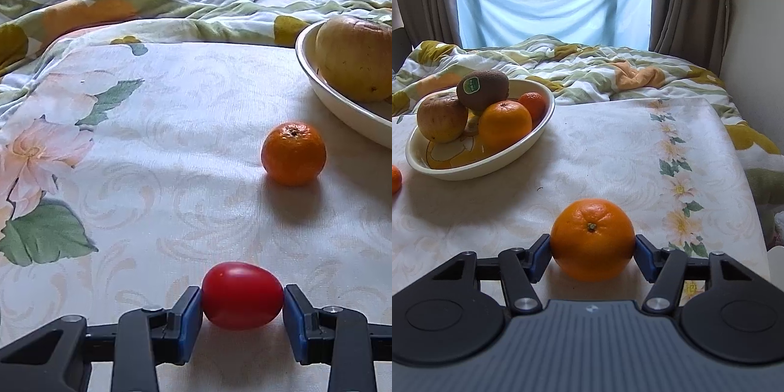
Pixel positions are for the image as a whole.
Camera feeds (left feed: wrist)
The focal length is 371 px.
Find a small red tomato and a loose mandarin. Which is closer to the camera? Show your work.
Small red tomato: at (242, 296), depth ≈ 13.3 cm
Loose mandarin: at (293, 152), depth ≈ 19.4 cm
Comparison: 13.3 < 19.4
Closer to the camera: small red tomato
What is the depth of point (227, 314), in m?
0.134
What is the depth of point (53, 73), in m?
0.295
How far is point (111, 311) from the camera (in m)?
0.162
